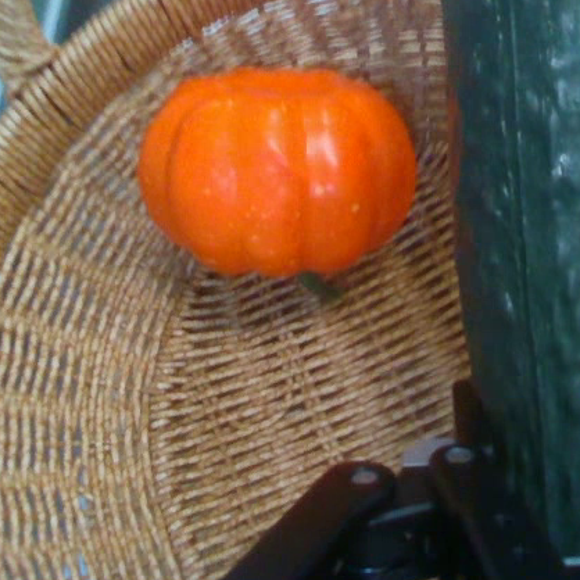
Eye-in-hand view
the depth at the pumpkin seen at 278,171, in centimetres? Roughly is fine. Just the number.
23
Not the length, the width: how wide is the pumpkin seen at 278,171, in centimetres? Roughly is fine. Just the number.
8
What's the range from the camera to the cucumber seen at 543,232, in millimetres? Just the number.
145
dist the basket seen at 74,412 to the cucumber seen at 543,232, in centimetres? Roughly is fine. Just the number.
20
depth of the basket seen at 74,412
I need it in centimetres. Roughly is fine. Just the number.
28
